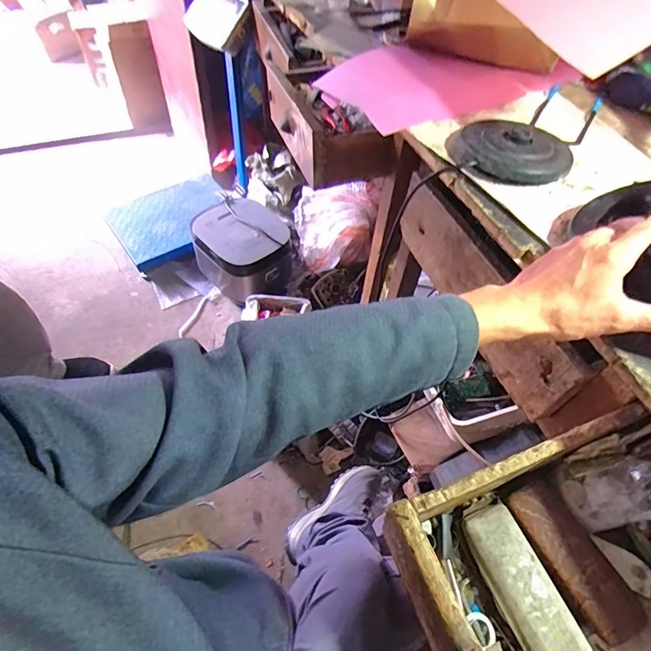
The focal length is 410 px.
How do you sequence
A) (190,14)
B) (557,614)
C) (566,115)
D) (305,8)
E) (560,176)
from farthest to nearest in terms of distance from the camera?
1. (190,14)
2. (305,8)
3. (566,115)
4. (560,176)
5. (557,614)

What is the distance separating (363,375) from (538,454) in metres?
0.230

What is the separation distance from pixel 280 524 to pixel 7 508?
3.072 ft

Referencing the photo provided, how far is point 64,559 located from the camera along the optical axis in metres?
0.214

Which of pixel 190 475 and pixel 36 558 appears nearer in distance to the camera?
pixel 36 558

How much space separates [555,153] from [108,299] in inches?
50.30

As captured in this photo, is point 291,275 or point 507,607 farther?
point 291,275

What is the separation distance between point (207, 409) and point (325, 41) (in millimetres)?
821

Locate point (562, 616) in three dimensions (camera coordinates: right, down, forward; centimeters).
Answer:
(22.6, 27.7, 39.2)

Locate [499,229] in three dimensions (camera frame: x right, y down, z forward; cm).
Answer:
(20.5, -11.3, 48.3)

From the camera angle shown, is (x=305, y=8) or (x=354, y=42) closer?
(x=354, y=42)

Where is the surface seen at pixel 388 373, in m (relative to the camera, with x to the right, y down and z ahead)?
(0.050, 0.039, 0.332)

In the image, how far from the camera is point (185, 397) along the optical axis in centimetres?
26.4

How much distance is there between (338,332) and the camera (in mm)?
328

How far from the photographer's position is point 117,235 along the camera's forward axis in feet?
4.578

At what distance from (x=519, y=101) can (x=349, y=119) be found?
0.303m

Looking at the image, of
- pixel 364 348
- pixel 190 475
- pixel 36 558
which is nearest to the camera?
pixel 36 558

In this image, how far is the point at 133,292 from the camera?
1356mm

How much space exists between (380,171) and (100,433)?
743 mm

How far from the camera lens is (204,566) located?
1.760 feet

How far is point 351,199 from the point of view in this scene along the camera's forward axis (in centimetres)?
132.1

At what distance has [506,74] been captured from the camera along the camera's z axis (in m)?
0.711

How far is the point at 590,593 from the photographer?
1.305 feet
